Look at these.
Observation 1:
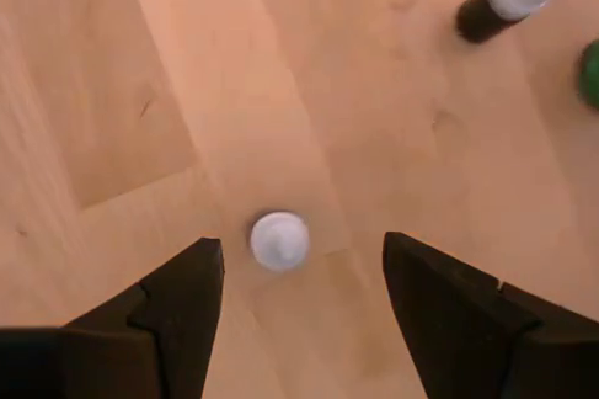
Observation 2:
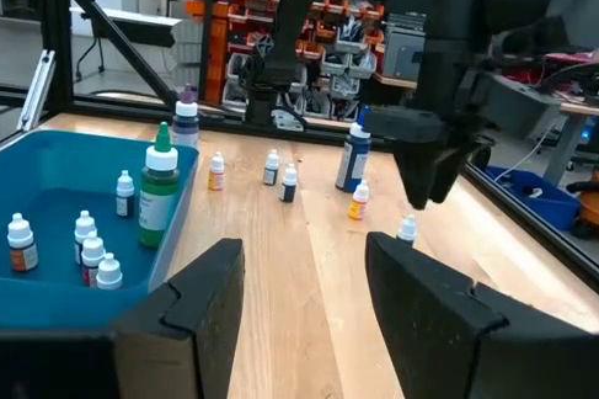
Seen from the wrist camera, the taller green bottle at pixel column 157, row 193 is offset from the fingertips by 10.8 centimeters left.
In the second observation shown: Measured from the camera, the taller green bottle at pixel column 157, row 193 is 35.1 centimeters away.
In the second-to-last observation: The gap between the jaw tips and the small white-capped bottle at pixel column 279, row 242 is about 0.8 centimeters.
